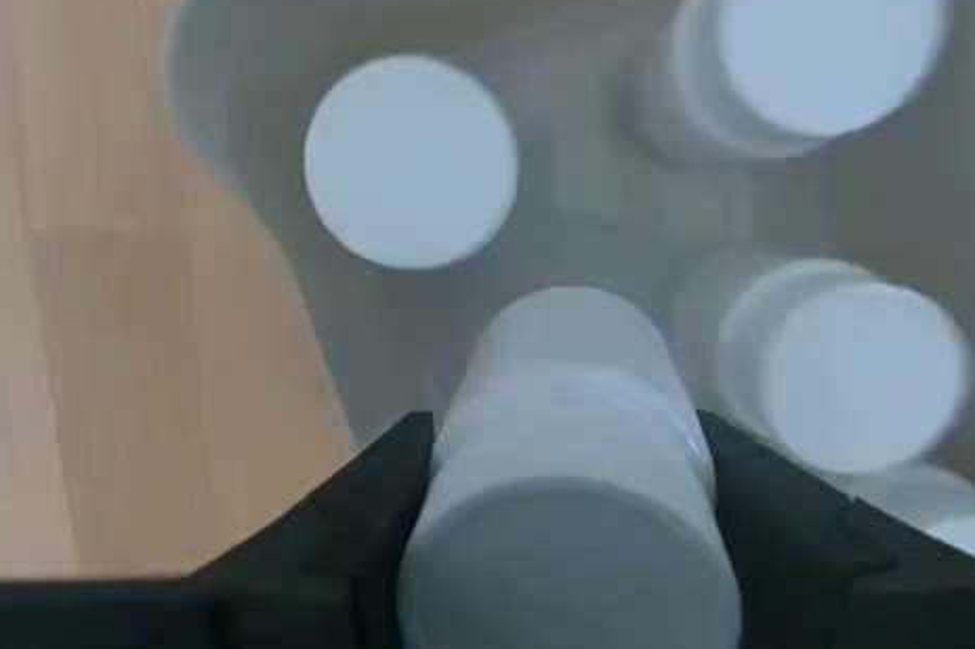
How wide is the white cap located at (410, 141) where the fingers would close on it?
Roughly 37 millimeters
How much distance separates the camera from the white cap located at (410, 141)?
Roughly 119 millimeters
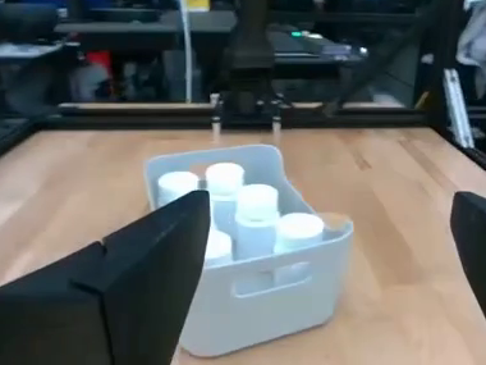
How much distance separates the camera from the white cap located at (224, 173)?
Roughly 405 millimeters
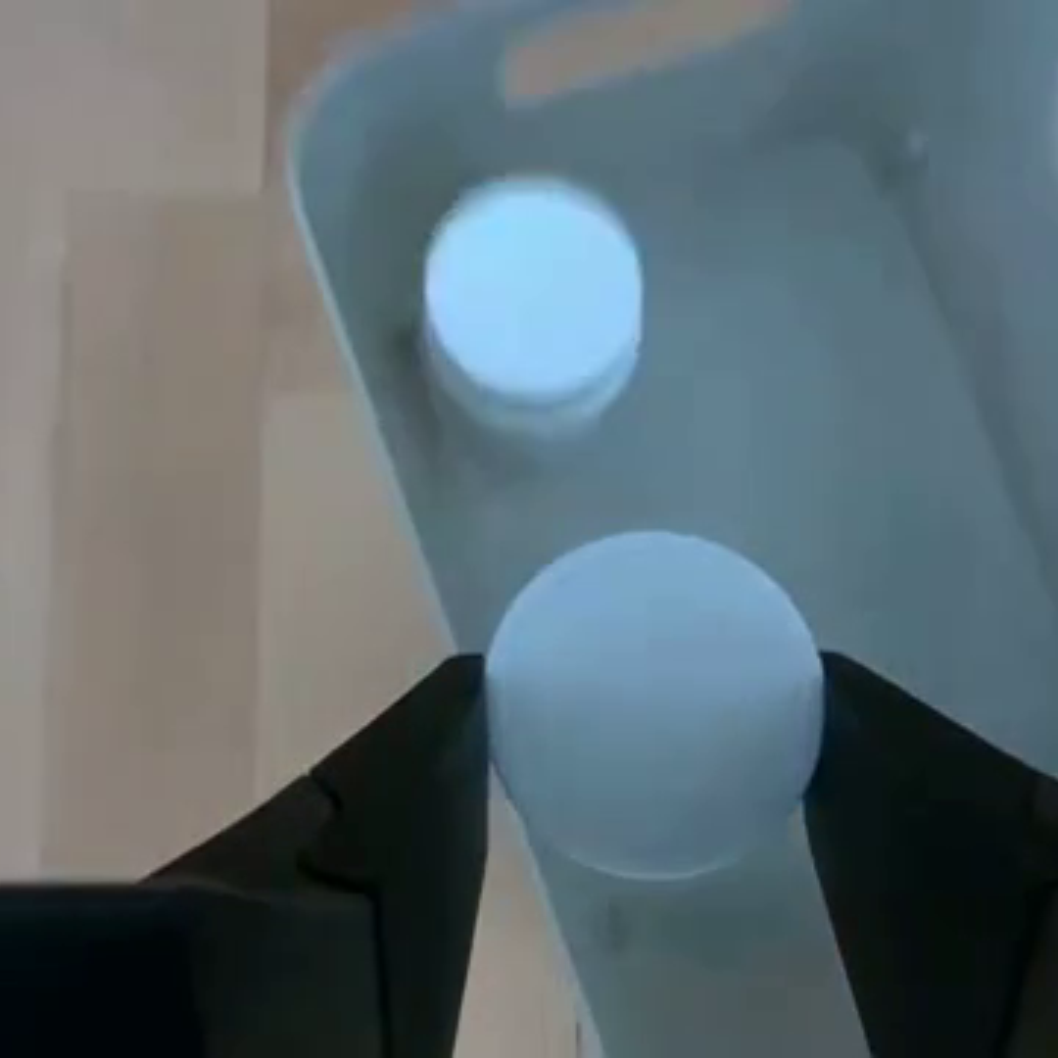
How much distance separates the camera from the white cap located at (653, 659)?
Roughly 94 millimeters
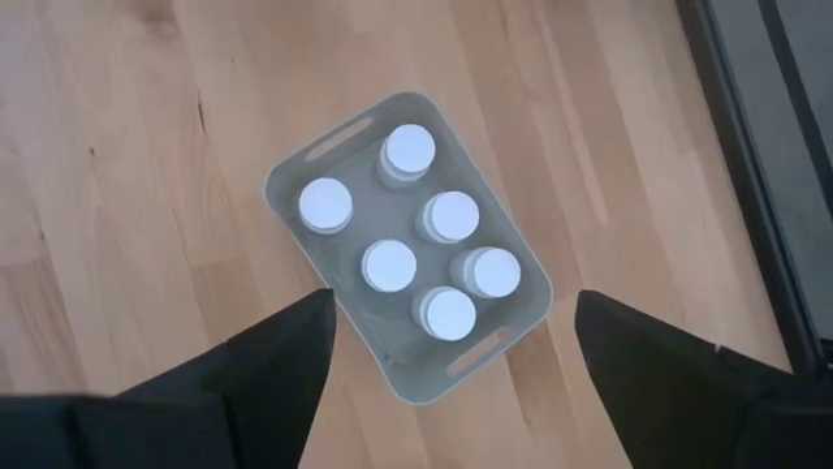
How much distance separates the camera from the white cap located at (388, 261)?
Roughly 301 millimeters
